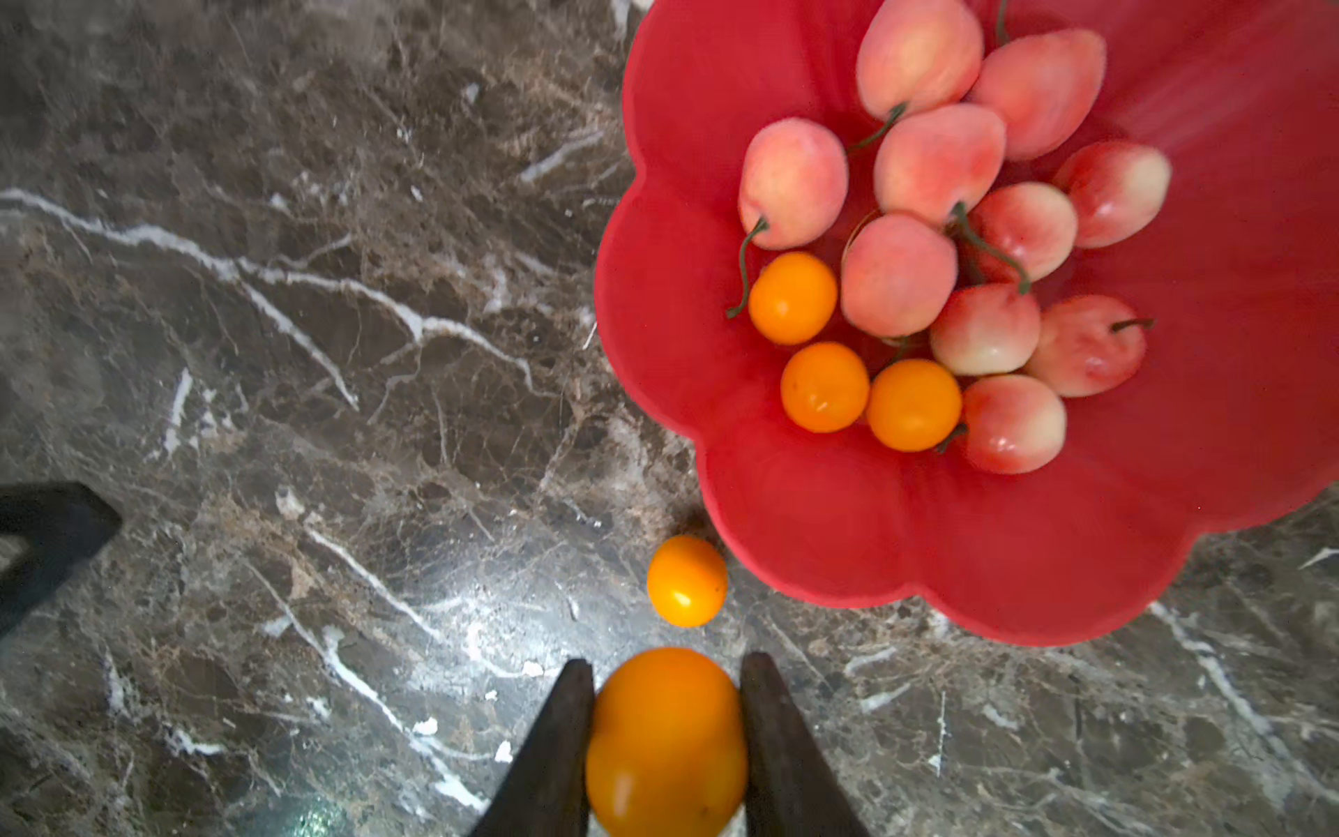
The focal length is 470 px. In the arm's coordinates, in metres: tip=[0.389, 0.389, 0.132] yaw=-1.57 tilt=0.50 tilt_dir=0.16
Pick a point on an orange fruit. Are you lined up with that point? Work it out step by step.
Orange fruit: pixel (664, 740)
Spot straight below the gripper: (670, 684)
Gap right in the picture ≈ 0.001 m
Gap up in the picture ≈ 0.000 m
Picture right, in the arm's axes = (cos(yaw), sin(yaw)) = (cos(-1.57), sin(-1.57)) = (0.001, -1.000)
Picture up, in the arm's axes = (-sin(yaw), cos(yaw)) = (1.000, 0.001)
Move = gap right · picture right + gap up · picture up = 0.001 · (0.001, -1.000) + 0.000 · (1.000, 0.001) = (0.000, -0.001) m
Target = tip + move = (0.389, 0.389) + (0.000, -0.001) = (0.389, 0.388) m
Distance to move = √(0.000² + (-0.001)²) = 0.001 m
Lined up (within 0.02 m)? 0.001 < 0.02, so yes
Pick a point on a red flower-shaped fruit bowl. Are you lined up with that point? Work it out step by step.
Red flower-shaped fruit bowl: pixel (834, 522)
Spot straight below the gripper: (670, 684)
Gap right in the picture ≈ 0.054 m
Gap up in the picture ≈ 0.017 m
Picture right, in the arm's axes = (cos(yaw), sin(yaw)) = (cos(-1.57), sin(-1.57)) = (0.001, -1.000)
Picture up, in the arm's axes = (-sin(yaw), cos(yaw)) = (1.000, 0.001)
Move = gap right · picture right + gap up · picture up = 0.054 · (0.001, -1.000) + 0.017 · (1.000, 0.001) = (0.017, -0.054) m
Target = tip + move = (0.389, 0.389) + (0.017, -0.054) = (0.406, 0.335) m
Distance to move = √(0.017² + (-0.054)²) = 0.057 m
Lined up (within 0.02 m)? 0.057 ≥ 0.02, so no
